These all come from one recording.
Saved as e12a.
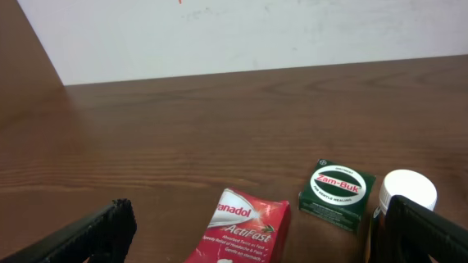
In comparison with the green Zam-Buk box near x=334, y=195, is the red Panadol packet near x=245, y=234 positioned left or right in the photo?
left
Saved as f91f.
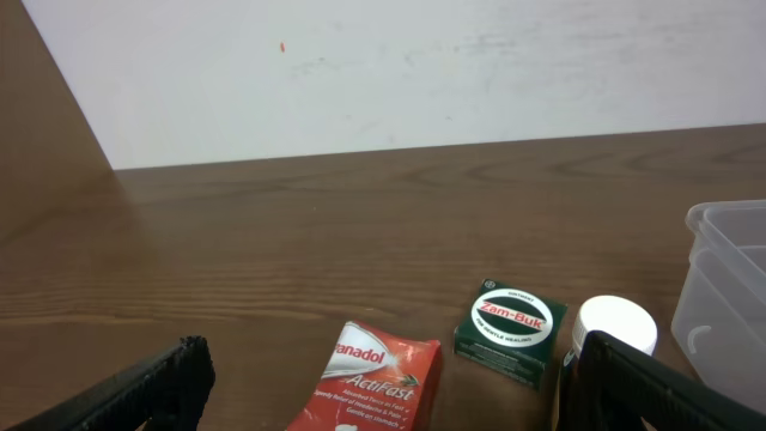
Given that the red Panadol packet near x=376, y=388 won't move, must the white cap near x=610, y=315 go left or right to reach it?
left
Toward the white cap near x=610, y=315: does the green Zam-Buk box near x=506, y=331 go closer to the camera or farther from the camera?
closer
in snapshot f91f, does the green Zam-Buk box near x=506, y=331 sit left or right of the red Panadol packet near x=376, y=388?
right
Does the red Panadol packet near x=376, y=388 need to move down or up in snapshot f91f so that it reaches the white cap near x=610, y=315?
up
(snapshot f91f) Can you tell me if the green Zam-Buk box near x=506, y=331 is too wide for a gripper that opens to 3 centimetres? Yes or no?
yes
